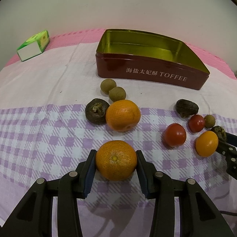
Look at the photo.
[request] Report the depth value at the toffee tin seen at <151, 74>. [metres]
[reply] 0.179 metres.
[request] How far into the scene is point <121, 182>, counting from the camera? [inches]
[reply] 4.5 inches.
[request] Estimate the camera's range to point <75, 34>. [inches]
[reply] 13.3 inches.
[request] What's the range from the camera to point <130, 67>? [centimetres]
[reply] 16.9 centimetres.
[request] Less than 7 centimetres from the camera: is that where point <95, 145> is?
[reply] No.
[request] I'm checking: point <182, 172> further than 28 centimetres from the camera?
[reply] No.
